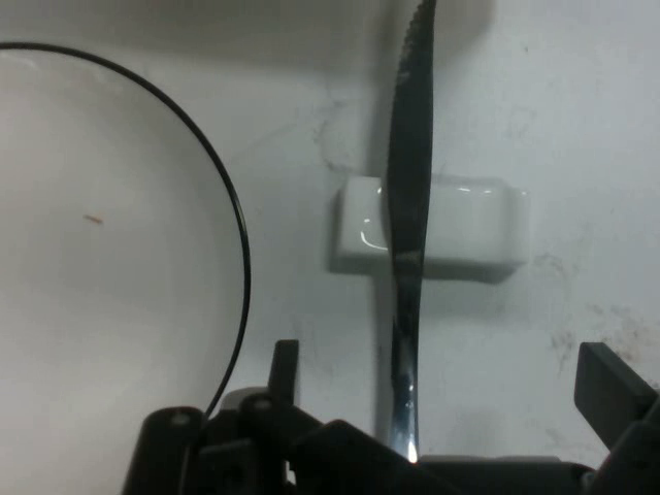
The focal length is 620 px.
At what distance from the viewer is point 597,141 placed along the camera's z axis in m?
0.26

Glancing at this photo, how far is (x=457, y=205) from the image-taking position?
23.7 cm

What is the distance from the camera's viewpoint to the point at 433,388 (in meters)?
0.24

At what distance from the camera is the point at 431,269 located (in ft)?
0.80

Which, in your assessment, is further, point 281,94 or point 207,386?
point 281,94

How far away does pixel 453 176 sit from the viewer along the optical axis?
0.25 meters

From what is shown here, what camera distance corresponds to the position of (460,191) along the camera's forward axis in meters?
0.24

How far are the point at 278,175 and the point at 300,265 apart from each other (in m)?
0.04

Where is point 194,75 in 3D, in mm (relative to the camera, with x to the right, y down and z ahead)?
(-56, -71, 259)

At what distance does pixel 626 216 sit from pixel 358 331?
11.8 centimetres

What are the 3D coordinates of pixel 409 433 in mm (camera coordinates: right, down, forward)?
(29, 69, 232)

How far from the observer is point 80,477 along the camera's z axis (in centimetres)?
22.9

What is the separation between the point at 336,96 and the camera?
0.850 ft

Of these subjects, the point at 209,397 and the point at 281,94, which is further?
the point at 281,94

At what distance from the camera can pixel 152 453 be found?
0.11m

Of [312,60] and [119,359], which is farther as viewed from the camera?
[312,60]

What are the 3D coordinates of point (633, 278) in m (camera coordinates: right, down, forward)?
(0.120, 0.013, 0.249)

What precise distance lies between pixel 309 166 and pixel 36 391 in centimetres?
13.5

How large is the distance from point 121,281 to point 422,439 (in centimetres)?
13.1

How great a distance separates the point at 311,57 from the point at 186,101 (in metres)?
0.06
